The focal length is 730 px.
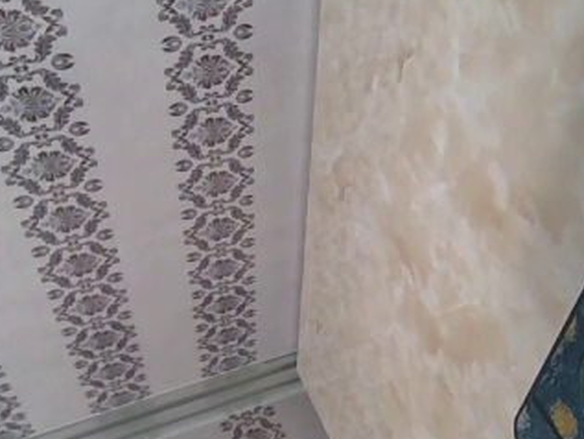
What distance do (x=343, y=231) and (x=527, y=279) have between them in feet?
0.811

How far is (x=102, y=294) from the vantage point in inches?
28.08

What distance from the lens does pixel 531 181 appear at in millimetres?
336

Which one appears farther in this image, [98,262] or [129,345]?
[129,345]

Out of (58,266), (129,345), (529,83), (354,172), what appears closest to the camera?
(529,83)

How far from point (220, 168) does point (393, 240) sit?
212mm

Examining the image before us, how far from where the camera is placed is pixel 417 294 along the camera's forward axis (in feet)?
1.599

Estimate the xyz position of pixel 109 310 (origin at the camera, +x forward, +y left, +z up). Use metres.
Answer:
(0.735, 0.182, -0.092)

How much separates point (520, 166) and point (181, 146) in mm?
348

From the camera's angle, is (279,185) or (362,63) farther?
(279,185)

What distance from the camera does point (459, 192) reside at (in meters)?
0.401

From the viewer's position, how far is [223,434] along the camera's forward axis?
87.1 centimetres

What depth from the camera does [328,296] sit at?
26.49 inches

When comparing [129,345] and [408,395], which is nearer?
[408,395]

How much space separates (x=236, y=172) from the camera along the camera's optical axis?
2.185ft

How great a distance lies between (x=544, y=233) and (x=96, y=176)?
0.394 metres

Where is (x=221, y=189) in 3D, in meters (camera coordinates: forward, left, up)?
(0.675, 0.063, 0.027)

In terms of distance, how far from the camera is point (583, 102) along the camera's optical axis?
291 millimetres

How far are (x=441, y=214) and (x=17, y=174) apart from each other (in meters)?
0.339

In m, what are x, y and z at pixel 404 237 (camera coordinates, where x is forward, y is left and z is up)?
(0.484, -0.076, -0.012)

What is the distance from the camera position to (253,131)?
64.0 cm

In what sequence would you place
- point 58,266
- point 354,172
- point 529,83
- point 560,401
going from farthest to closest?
point 58,266
point 354,172
point 529,83
point 560,401

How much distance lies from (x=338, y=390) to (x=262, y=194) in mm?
212
